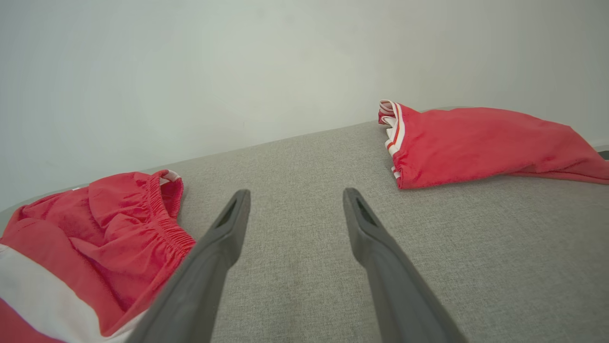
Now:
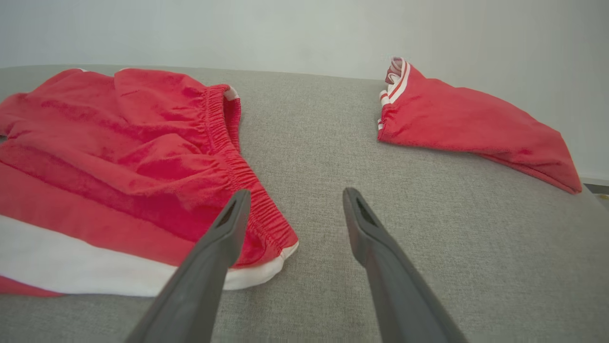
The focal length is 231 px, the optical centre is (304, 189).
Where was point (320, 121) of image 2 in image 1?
[335, 184]
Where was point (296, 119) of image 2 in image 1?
[312, 189]
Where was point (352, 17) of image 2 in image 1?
[327, 73]
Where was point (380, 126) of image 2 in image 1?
[397, 174]
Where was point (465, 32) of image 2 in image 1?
[433, 53]
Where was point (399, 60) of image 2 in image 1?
[387, 102]
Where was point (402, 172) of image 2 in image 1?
[438, 218]
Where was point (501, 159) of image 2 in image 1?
[527, 172]
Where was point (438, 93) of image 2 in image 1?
[438, 124]
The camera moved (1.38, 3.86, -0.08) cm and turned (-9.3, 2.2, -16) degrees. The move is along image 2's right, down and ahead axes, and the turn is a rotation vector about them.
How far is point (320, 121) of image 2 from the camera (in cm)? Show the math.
Match in image 1: (335, 184)
Lens distortion: small
Without the rotation = (335, 184) rotated by (9.3, -2.2, 16) degrees = (332, 154)
Parallax in y = 154 - 121 = 33 px
Pixels from centre = 154 - 189 = -35 px
Depth = (focal length × move down - pixels from centre × move ahead) / parallax = (231 × 3.86 - (-35) × (-0.08)) / 33 = (891.66 - 2.8) / 33 = 888.86 / 33 = 26.9 cm
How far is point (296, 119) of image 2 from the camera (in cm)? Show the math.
Match in image 1: (312, 189)
Lens distortion: small
Without the rotation = (312, 189) rotated by (9.3, -2.2, 16) degrees = (308, 153)
Parallax in y = 153 - 119 = 34 px
Pixels from centre = 153 - 189 = -36 px
Depth = (focal length × move down - pixels from centre × move ahead) / parallax = (231 × 3.86 - (-36) × (-0.08)) / 34 = (891.66 - 2.88) / 34 = 888.78 / 34 = 26.1 cm
